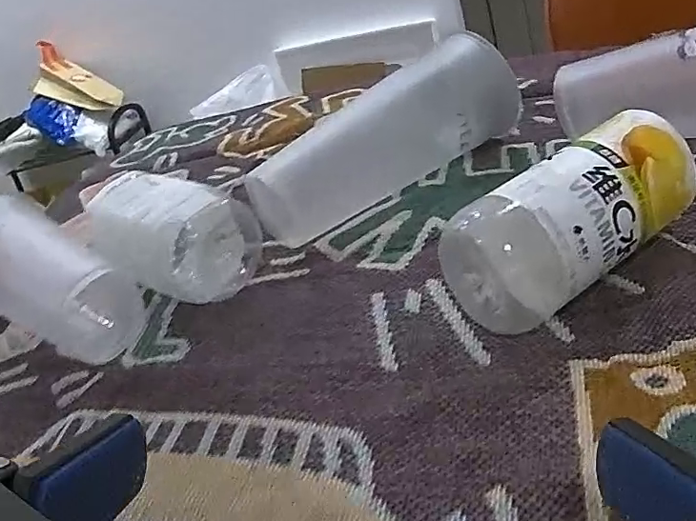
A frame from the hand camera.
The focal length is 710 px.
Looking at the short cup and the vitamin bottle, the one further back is the short cup.
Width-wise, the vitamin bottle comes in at 5.9 centimeters.
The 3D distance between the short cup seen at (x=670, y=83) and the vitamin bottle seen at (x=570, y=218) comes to 18.3 centimeters.
